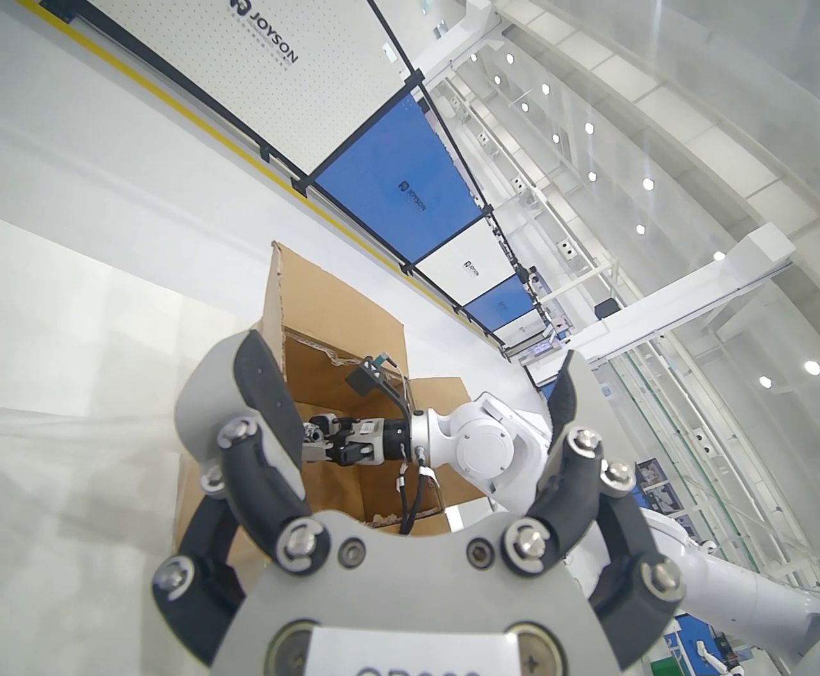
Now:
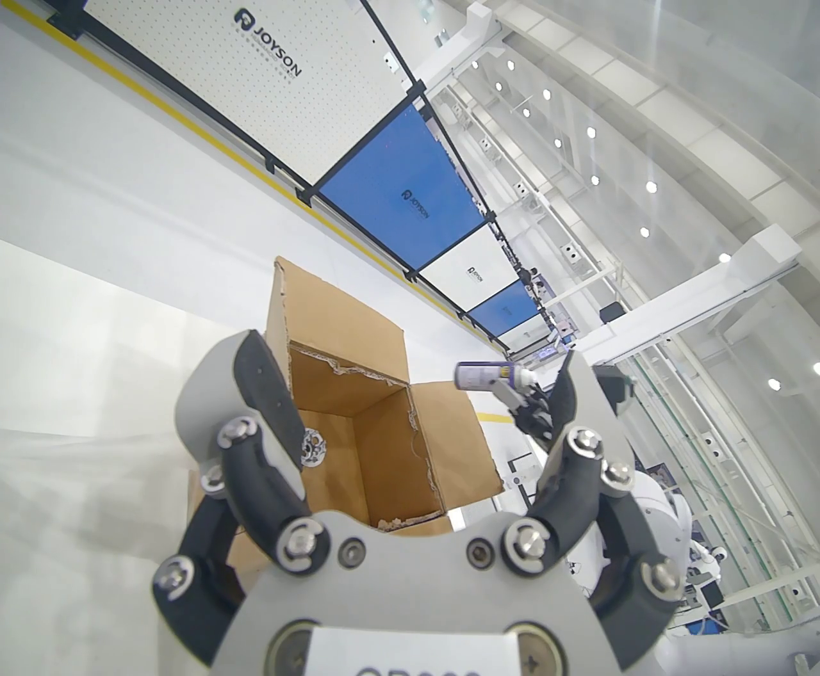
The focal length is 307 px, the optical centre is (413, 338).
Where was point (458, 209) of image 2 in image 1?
[455, 202]
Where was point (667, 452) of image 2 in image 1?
[658, 448]
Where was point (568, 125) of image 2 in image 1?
[566, 121]
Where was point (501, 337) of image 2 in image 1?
[496, 331]
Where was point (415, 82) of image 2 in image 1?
[413, 71]
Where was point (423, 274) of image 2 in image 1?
[419, 267]
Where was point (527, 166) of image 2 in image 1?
[525, 161]
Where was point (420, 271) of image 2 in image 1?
[416, 264]
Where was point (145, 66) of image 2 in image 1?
[139, 50]
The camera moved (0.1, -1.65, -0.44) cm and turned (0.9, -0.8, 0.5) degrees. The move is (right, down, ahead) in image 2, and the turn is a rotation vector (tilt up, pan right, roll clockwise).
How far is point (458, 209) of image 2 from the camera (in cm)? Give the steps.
Match in image 1: (455, 202)
Lens distortion: small
Corrected for the turn = (455, 202) rotated by (-0.9, 0.8, -0.5) degrees = (458, 207)
Parallax in y = 207 - 209 = -2 px, too small to triangulate
Depth by eye ~ 280.7 cm
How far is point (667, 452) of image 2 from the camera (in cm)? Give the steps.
Match in image 1: (658, 448)
Lens distortion: too large to triangulate
Depth by eye ~ 570.5 cm
